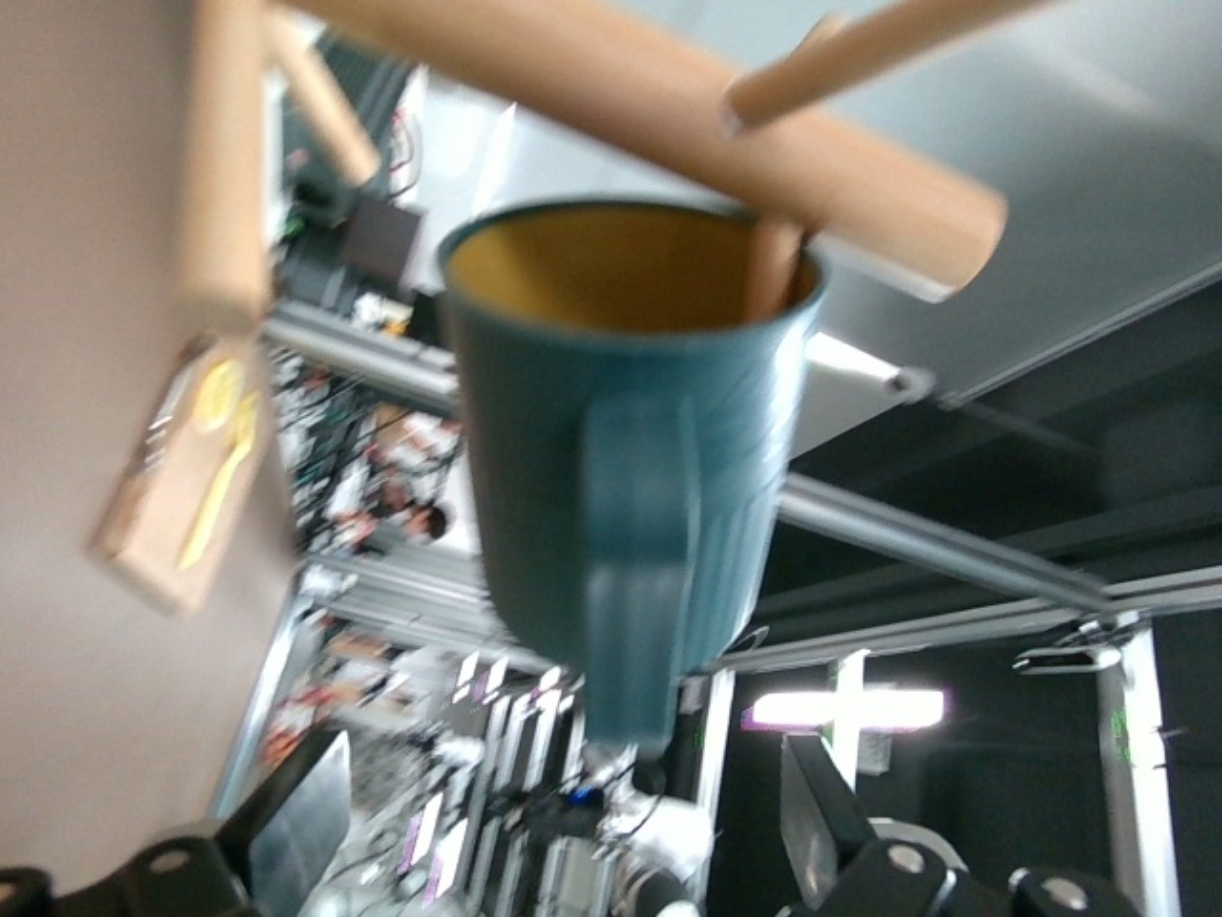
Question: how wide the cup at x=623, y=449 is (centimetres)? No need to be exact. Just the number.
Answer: 7

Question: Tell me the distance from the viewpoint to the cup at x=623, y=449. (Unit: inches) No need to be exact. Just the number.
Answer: 5

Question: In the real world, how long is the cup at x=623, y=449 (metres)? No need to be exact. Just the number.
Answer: 0.11

